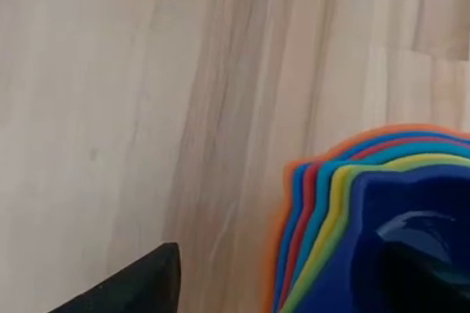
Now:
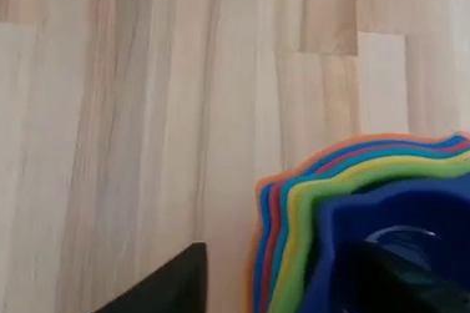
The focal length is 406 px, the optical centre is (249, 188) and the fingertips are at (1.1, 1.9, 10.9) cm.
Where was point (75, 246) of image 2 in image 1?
[178, 217]
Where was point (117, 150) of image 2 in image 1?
[228, 125]
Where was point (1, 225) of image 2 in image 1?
[109, 191]
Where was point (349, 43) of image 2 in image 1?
[462, 46]
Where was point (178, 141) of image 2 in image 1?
[289, 124]
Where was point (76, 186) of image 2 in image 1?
[185, 157]
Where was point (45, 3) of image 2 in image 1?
out of view
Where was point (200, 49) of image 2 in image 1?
[315, 34]
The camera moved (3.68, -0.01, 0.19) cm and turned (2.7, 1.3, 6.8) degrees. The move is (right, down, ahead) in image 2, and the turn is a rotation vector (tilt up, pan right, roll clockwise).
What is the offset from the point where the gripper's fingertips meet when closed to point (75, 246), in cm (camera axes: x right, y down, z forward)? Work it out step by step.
In image 1: (178, 217)
Lens distortion: small
Without the rotation = (178, 217) rotated by (-2.7, -1.3, -6.8) degrees = (173, 245)
Disparity in x = 173 − 75 = 98 px
Pixels from centre = 173 − 249 = -76 px
Depth = (focal length × move right − pixels from centre × move ahead) ÷ disparity = (406 × 3.68 − (-76) × 0.19) ÷ 98 = (1494.08 − (-14.44)) ÷ 98 = 1508.52 ÷ 98 = 15.4 cm
Right of the camera = (x − centre x) × depth ÷ focal length = (75 − 249) × 15.4 ÷ 406 = -6.6 cm
Down from the camera = (y − centre y) × depth ÷ focal length = (246 − 188) × 15.4 ÷ 406 = 2.2 cm
Offset = (right, down, depth) − fingertips = (-6.6, 2.2, 15.4) − (1.1, 1.9, 10.9) = (-7.7, 0.3, 4.5) cm
If I closed now, would that point be between the fingertips? no
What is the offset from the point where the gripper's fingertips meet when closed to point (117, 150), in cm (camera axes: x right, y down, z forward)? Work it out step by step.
In image 1: (228, 125)
Lens distortion: small
Without the rotation = (228, 125) rotated by (-2.7, -1.3, -6.8) degrees = (213, 148)
Disparity in x = 213 − 117 = 96 px
Pixels from centre = 213 − 249 = -36 px
Depth = (focal length × move right − pixels from centre × move ahead) ÷ disparity = (406 × 3.68 − (-36) × 0.19) ÷ 96 = (1494.08 − (-6.84)) ÷ 96 = 1500.92 ÷ 96 = 15.6 cm
Right of the camera = (x − centre x) × depth ÷ focal length = (117 − 249) × 15.6 ÷ 406 = -5.1 cm
Down from the camera = (y − centre y) × depth ÷ focal length = (150 − 188) × 15.6 ÷ 406 = -1.5 cm
Offset = (right, down, depth) − fingertips = (-5.1, -1.5, 15.6) − (1.1, 1.9, 10.9) = (-6.2, -3.4, 4.7) cm
If I closed now, would that point be between the fingertips? no
